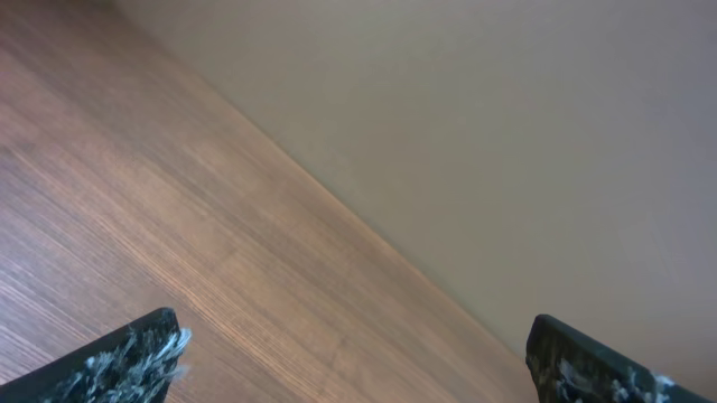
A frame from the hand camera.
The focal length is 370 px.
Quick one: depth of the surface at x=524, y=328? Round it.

72 centimeters

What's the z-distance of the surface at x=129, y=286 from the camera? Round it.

31 centimeters

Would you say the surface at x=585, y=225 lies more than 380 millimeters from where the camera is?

yes

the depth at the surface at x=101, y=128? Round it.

41 centimeters

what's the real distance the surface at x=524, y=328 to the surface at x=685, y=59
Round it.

51 centimeters

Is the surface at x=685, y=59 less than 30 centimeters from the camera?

no

